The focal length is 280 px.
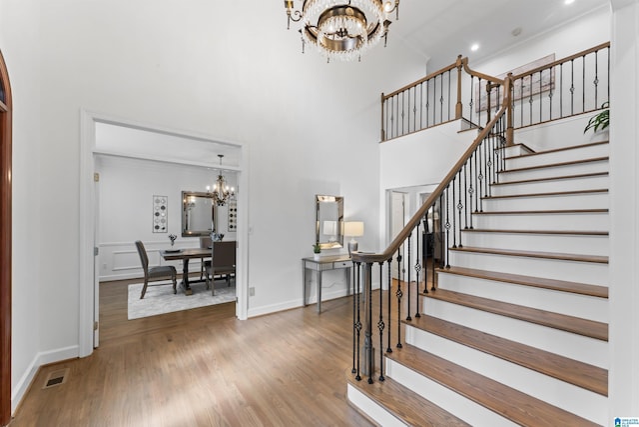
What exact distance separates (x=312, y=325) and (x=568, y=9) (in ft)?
22.0

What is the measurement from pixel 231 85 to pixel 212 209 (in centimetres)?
486

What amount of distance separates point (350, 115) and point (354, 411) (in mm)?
4400

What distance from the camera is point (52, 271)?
267 cm

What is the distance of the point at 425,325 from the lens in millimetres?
2203

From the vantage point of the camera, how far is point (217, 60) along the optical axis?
11.9ft

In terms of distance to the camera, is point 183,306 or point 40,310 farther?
point 183,306

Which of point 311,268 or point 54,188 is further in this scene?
point 311,268

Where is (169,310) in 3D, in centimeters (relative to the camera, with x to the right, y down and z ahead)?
(-227, 146, 422)

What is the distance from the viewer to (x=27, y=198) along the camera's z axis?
235 cm

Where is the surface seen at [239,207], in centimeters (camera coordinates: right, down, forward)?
(-109, -8, 380)

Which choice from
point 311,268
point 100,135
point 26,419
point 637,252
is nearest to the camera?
point 637,252

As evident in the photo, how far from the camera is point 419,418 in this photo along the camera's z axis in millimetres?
1698

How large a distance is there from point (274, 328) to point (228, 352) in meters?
0.71

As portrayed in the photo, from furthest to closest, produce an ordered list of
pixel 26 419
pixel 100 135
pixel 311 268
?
1. pixel 100 135
2. pixel 311 268
3. pixel 26 419

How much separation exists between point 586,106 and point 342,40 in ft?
15.9

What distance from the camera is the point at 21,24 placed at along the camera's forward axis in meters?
2.30

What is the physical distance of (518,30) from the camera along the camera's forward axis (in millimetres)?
5371

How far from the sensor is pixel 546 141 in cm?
436

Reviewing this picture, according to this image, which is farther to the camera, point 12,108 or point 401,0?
point 401,0

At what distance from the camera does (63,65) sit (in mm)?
2750

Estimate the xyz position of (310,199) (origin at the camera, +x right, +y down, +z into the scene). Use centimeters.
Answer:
(-15, -22, 449)

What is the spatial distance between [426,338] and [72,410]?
265 cm
